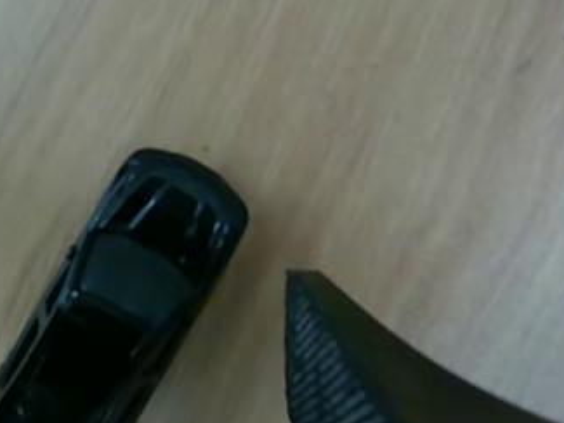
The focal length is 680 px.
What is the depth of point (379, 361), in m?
0.084
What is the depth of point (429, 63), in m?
0.138
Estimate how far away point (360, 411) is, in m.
0.080
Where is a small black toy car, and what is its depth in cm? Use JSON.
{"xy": [87, 361], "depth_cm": 12.4}
